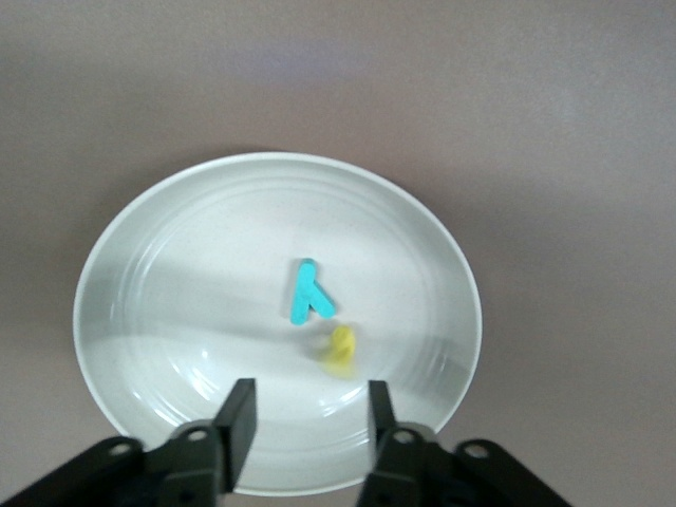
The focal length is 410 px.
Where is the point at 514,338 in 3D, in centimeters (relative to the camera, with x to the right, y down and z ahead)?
(10.2, 4.9, 23.9)

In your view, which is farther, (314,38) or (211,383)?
(211,383)

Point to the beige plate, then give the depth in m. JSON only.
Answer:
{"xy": [158, 254], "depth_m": 0.196}

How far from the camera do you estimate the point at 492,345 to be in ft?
0.786

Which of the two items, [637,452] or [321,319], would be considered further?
[637,452]

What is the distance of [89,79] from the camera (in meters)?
0.174

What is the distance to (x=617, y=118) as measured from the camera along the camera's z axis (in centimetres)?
19.5

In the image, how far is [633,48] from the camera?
184mm

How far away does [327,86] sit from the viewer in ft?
0.595

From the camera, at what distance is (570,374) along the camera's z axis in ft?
0.825

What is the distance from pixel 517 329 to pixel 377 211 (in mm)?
115

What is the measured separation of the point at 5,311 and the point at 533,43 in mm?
290

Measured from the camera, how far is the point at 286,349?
0.225m

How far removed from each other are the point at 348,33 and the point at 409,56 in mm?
29

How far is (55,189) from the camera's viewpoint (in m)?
0.190

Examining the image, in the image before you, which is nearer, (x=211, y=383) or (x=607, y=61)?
(x=607, y=61)

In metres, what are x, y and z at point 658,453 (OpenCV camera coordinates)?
(0.222, 0.138, 0.283)
